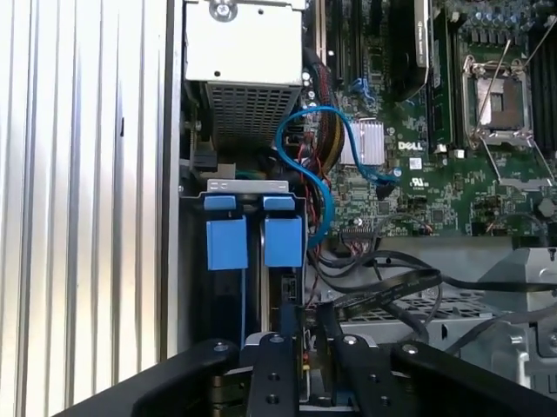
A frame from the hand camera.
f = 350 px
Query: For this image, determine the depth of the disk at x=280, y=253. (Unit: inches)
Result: 7.3 in
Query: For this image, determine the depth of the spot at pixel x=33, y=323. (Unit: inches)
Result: 11.9 in
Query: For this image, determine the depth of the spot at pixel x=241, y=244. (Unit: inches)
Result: 7.2 in
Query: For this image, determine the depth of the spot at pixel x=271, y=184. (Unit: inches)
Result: 7.4 in
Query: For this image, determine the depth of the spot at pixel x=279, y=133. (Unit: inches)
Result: 9.0 in
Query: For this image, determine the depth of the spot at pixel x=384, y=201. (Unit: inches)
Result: 13.4 in
